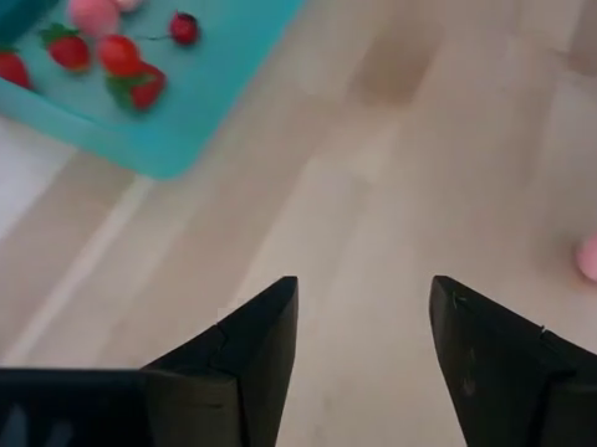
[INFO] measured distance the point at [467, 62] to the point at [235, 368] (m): 0.312
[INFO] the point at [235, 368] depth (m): 0.064
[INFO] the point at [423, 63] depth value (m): 0.301
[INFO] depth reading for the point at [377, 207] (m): 0.253
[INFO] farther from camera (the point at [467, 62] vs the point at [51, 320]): point at [467, 62]
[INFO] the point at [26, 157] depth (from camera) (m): 0.268
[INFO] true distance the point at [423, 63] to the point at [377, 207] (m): 0.130
